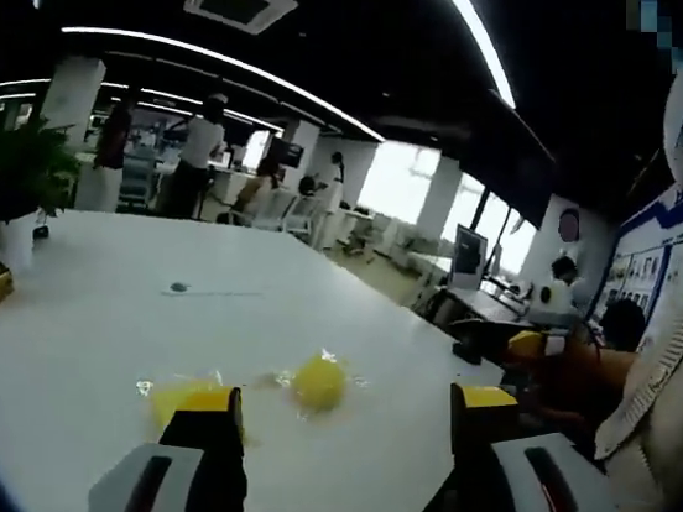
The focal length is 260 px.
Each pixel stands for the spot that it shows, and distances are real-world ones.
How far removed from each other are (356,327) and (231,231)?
71.9cm

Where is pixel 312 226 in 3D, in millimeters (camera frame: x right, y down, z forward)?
(-432, -433, 3867)

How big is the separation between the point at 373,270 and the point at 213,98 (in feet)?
11.834

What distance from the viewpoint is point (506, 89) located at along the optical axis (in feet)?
5.577

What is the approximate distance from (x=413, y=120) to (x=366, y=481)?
5.135 m

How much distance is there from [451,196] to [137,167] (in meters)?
5.249

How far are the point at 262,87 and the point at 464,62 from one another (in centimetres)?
429.9

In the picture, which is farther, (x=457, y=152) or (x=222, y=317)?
(x=457, y=152)

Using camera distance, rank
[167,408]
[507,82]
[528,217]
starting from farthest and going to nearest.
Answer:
1. [507,82]
2. [528,217]
3. [167,408]

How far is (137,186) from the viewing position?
229.9cm

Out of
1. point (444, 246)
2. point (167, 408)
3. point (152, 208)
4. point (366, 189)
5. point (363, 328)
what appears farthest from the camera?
point (366, 189)

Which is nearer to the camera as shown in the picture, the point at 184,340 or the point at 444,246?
the point at 184,340

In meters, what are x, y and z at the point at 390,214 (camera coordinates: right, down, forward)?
(1.046, -0.896, 5.527)

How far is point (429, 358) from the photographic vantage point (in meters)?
0.601

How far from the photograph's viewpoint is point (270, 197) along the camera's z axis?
2398 millimetres

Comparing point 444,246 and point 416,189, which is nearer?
point 444,246

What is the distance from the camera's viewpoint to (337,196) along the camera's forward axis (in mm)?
3819

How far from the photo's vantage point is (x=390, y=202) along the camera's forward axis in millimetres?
5571

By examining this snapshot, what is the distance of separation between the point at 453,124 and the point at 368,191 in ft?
8.521

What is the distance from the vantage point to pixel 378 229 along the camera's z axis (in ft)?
16.754

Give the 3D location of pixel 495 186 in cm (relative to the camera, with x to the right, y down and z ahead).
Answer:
(55.8, -26.1, 81.3)

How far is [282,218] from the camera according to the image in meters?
2.727

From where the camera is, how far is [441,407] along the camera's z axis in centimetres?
42.0
